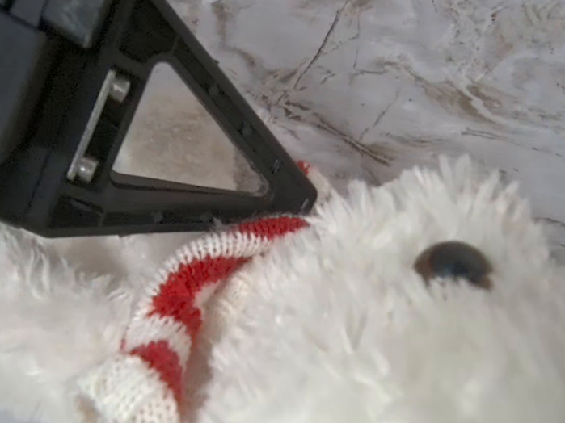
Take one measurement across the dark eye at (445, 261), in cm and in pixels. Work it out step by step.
Physical size ~ 1.4 cm
Edges: (418, 258), (491, 267)
Apparent size = sqrt((491 - 418)**2 + (267 - 258)**2) = 74 px
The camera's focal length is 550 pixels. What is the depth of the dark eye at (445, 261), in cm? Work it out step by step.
Depth = focal length * physical size / apparent size = 550 * 1.4 / 74 = 10.4 cm
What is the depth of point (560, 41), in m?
0.337
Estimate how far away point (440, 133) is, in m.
0.319
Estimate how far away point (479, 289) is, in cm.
10.3
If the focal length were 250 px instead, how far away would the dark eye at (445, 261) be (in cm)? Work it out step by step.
Depth = focal length * physical size / apparent size = 250 * 1.4 / 74 = 4.7 cm
